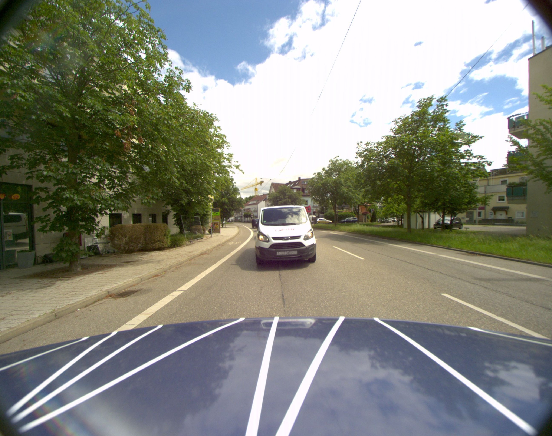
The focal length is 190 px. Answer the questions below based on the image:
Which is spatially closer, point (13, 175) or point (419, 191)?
point (13, 175)

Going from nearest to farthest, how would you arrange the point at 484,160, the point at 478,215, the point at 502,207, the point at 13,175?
the point at 13,175, the point at 484,160, the point at 502,207, the point at 478,215

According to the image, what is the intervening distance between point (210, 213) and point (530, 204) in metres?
24.5

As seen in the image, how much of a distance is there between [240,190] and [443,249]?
32763mm

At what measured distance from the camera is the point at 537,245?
24.3 feet

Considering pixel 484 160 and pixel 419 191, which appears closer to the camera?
pixel 484 160

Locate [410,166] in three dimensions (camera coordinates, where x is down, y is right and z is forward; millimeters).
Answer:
(-3520, 8744, 12680)

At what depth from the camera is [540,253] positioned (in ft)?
23.0

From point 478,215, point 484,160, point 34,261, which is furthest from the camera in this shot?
point 478,215

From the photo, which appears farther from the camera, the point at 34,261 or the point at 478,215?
the point at 478,215

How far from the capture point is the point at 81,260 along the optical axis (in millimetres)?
6002

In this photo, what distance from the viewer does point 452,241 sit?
973 centimetres

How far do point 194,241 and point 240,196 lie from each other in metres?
24.1

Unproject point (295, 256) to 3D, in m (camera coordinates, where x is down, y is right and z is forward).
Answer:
(1.02, 0.52, 5.52)

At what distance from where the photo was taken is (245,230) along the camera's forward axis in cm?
2763

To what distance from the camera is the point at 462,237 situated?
10.3 metres

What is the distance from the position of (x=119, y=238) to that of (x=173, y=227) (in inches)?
302

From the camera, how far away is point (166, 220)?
1526cm

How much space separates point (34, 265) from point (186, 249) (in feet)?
18.3

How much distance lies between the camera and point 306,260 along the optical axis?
558 centimetres

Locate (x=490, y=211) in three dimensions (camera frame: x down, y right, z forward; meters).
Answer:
(-1.57, 38.67, 35.03)

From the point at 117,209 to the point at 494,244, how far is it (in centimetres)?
1487

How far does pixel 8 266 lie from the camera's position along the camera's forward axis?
6551 millimetres
